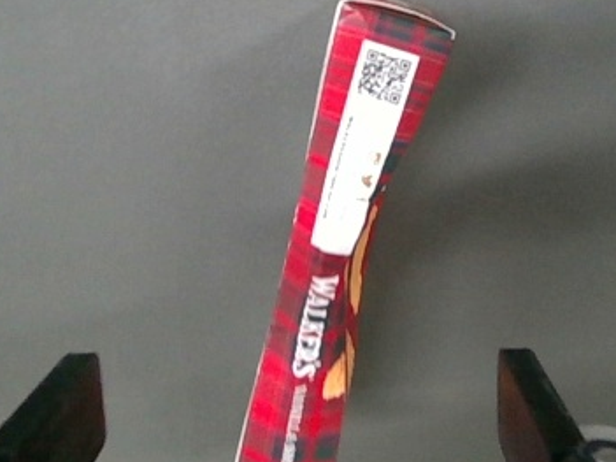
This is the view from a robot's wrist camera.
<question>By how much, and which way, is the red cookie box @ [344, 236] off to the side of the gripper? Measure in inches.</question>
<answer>0.5 in right, roughly.</answer>
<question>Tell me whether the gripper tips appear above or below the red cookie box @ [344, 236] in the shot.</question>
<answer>In the shot, the gripper tips are below the red cookie box @ [344, 236].</answer>
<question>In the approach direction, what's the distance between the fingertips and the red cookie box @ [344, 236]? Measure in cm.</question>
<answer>Looks like 7.5 cm.</answer>
